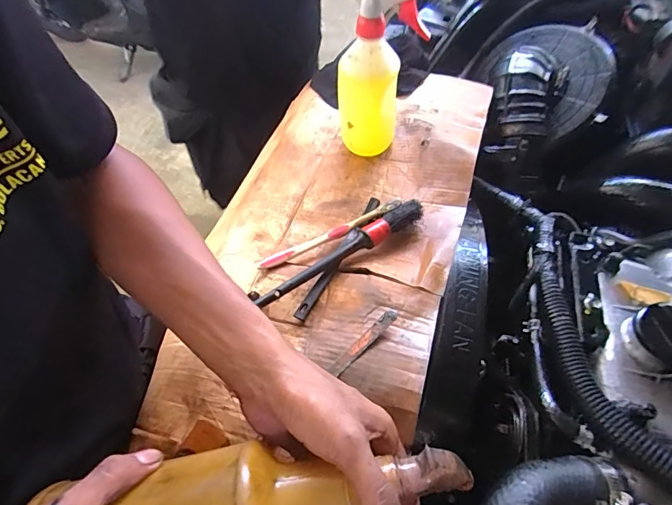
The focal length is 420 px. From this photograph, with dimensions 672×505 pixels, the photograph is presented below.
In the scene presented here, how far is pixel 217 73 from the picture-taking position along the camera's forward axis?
944mm

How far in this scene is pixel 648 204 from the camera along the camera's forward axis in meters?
0.604

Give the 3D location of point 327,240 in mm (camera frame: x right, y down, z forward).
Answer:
(-10, -13, 479)

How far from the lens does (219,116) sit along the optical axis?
101.0cm

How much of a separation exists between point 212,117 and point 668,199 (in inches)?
35.81

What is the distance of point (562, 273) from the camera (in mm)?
477

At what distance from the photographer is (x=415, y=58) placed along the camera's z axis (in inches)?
26.11

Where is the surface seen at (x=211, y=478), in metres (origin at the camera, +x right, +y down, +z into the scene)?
(-0.081, 0.147, 0.273)

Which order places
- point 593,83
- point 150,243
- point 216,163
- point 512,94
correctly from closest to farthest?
point 150,243 → point 512,94 → point 593,83 → point 216,163

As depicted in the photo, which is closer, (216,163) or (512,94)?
(512,94)

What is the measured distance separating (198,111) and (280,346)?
0.862 metres

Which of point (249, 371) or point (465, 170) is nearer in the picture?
point (249, 371)

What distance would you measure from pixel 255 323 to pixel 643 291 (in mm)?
421

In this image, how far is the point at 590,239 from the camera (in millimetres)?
488

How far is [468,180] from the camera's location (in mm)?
515

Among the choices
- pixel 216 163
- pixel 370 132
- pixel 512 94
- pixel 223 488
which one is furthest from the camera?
pixel 216 163

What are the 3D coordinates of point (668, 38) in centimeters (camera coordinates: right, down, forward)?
(52.1, -33.5, 65.8)

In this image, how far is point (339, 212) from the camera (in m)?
0.514

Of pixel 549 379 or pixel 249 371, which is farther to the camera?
pixel 549 379

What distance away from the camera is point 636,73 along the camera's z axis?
0.765 metres

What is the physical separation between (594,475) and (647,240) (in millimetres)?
346

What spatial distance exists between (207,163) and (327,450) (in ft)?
3.058

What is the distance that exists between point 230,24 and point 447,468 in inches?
34.14
